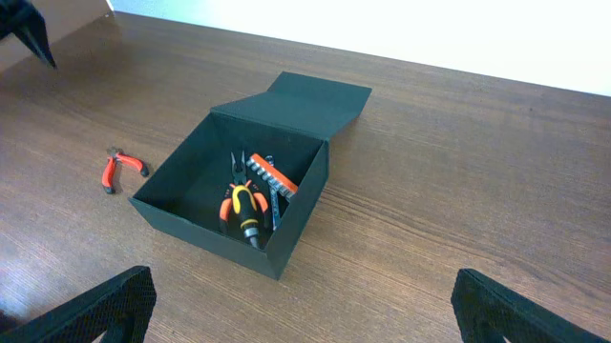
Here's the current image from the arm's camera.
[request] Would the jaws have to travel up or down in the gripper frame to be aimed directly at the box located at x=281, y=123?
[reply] Down.
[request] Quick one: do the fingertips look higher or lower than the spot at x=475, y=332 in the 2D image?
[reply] Higher.
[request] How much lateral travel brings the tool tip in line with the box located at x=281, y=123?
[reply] 3.5 cm left.
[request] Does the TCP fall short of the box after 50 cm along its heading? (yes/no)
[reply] No.
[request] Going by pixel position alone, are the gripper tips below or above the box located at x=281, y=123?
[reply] Below.
